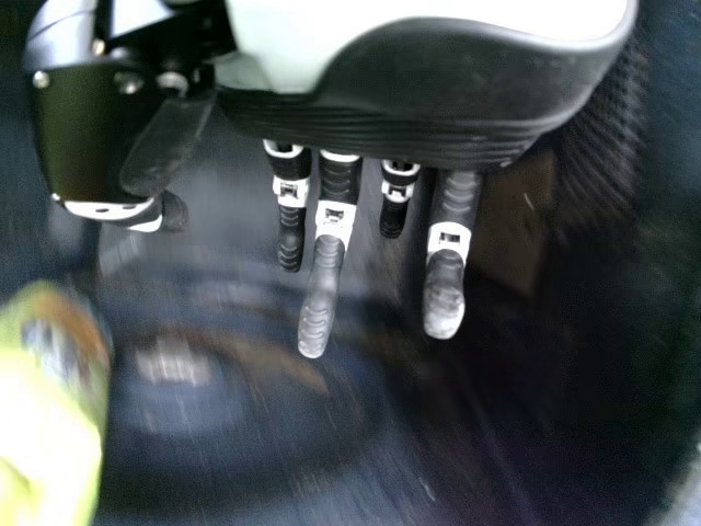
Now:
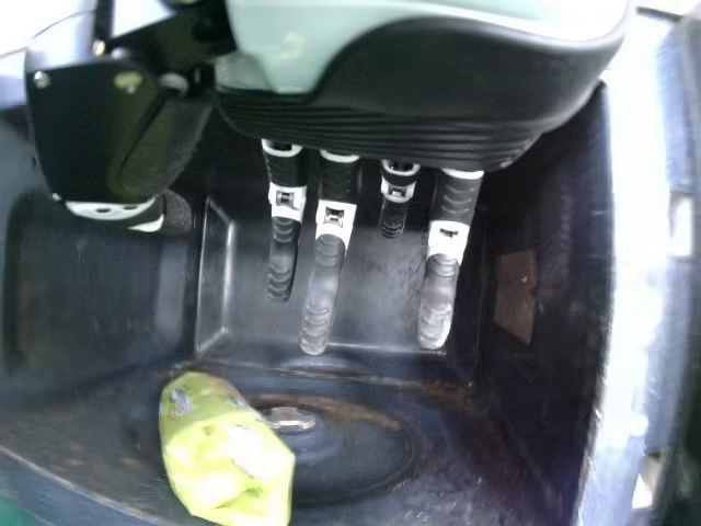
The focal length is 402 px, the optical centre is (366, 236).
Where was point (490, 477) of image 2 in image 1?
[443, 484]
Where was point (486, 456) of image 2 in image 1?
[439, 447]
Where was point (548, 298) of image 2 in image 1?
[571, 220]
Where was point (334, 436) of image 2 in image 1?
[234, 396]
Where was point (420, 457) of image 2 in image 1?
[345, 438]
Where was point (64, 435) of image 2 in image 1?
out of view
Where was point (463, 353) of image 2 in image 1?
[419, 296]
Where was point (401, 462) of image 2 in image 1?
[317, 445]
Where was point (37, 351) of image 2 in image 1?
out of view
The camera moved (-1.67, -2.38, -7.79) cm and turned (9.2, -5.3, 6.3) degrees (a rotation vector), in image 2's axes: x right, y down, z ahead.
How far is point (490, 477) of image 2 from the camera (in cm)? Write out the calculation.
In image 1: (443, 484)
Lens distortion: too large to triangulate
Depth ~ 18.9 cm
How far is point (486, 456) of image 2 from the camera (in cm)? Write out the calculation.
In image 1: (439, 447)
Lens distortion: too large to triangulate
Depth ~ 21.5 cm
